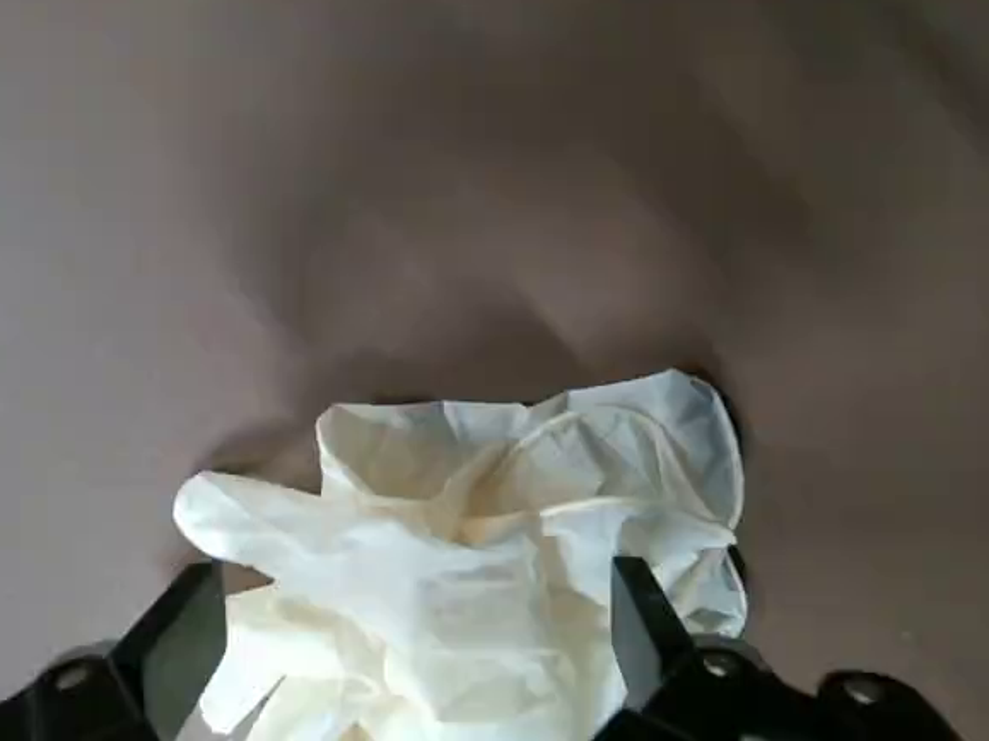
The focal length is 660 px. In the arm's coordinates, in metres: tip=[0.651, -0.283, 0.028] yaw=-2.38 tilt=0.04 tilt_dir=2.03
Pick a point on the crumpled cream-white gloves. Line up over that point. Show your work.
Crumpled cream-white gloves: at (475, 571)
Spot straight below the gripper: (423, 565)
Offset right in the picture ~ 0.012 m
Offset up in the picture ~ 0.000 m
Picture right, in the arm's axes = (cos(yaw), sin(yaw)) = (cos(-2.38), sin(-2.38)) = (-0.724, -0.690)
Picture up, in the arm's axes = (-sin(yaw), cos(yaw)) = (0.690, -0.724)
Move = offset right * picture right + offset up * picture up = 0.012 * (-0.724, -0.690) + 0.000 * (0.690, -0.724) = (-0.009, -0.008) m
New position = tip + move = (0.651, -0.283) + (-0.009, -0.008) = (0.642, -0.291) m
Length of the move = sqrt((-0.009)**2 + (-0.008)**2) = 0.012 m
Lined up before moving (within 0.02 m)? 0.012 < 0.02, so yes
